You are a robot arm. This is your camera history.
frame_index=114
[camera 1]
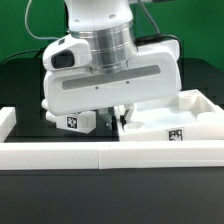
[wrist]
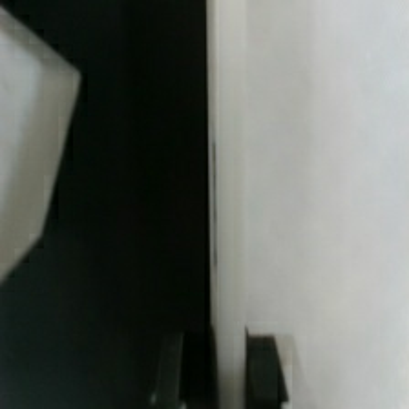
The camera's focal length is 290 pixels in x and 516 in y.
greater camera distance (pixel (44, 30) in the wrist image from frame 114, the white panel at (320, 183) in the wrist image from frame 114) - the white panel at (320, 183) in the wrist image from frame 114
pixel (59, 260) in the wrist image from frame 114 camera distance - 8.6 centimeters
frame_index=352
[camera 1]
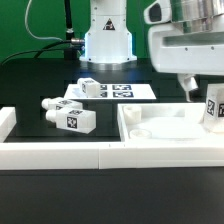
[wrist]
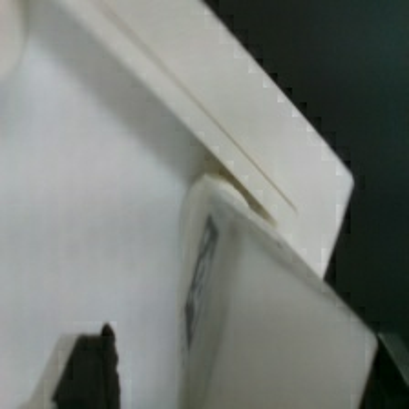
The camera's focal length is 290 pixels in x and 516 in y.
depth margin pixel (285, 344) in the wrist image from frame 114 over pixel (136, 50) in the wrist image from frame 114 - 2.7 centimeters
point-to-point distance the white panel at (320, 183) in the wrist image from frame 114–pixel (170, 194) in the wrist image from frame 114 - 5.6 centimeters
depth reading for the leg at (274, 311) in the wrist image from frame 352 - 6.6 centimeters
